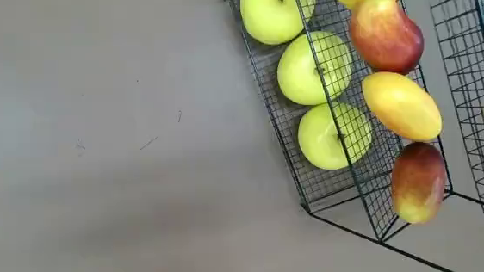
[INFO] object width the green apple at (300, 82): 10.5 cm
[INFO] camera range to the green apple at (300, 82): 49.3 cm
